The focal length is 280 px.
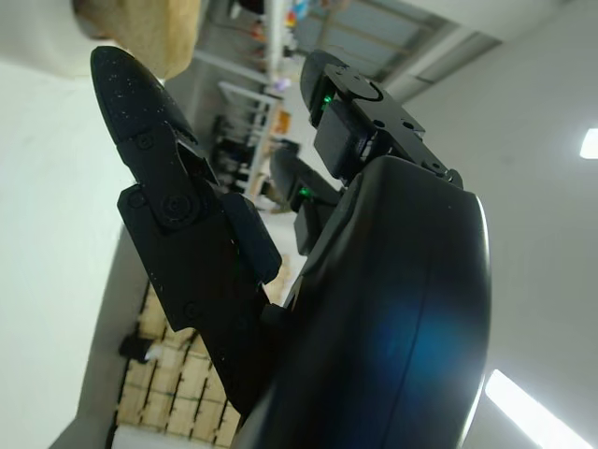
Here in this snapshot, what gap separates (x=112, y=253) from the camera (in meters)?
0.53

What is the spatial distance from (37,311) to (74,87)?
29.3cm

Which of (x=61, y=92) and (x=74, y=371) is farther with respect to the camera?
(x=74, y=371)

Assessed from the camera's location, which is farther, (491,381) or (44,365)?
(491,381)

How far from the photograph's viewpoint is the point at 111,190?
18.25 inches

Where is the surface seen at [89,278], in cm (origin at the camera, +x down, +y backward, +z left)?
(9.6, -47.2, 34.0)

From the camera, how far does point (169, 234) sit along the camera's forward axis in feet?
0.23

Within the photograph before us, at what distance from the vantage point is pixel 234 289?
0.07 meters

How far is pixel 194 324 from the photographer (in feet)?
0.23

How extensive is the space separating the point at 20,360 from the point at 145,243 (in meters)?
0.48

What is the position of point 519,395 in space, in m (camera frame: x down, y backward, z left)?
(0.945, -1.493, -1.239)

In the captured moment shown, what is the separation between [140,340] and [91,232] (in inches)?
83.21

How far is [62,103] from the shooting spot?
1.041 ft

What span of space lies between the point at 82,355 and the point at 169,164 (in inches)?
25.06

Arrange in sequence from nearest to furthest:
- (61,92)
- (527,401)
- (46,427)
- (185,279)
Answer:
1. (185,279)
2. (61,92)
3. (46,427)
4. (527,401)

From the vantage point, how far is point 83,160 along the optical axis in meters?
0.38

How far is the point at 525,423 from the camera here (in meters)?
1.41

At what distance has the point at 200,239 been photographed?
71 mm

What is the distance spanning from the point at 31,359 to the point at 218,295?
0.50 meters

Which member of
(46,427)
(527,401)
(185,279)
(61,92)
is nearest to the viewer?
(185,279)

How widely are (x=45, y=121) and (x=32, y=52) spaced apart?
258 mm

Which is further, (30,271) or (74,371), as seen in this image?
(74,371)

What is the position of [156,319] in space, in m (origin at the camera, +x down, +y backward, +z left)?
(0.764, -2.186, 1.045)
